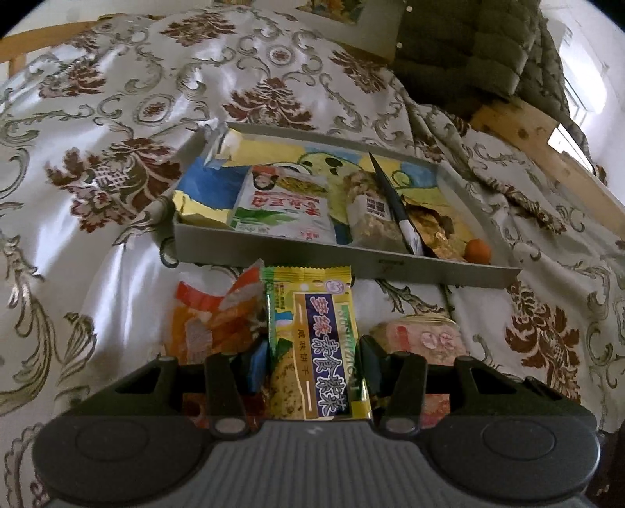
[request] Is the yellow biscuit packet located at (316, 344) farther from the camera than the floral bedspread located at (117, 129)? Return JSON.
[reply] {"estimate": false}
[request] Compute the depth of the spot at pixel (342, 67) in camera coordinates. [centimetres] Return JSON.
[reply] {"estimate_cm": 53.8}
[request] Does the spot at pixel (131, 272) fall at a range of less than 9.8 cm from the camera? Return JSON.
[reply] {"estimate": false}
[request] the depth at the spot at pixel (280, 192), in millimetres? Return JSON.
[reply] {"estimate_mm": 301}
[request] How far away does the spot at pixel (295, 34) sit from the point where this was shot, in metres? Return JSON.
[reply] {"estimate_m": 0.512}
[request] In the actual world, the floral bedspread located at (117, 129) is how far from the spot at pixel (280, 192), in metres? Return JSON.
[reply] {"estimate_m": 0.251}
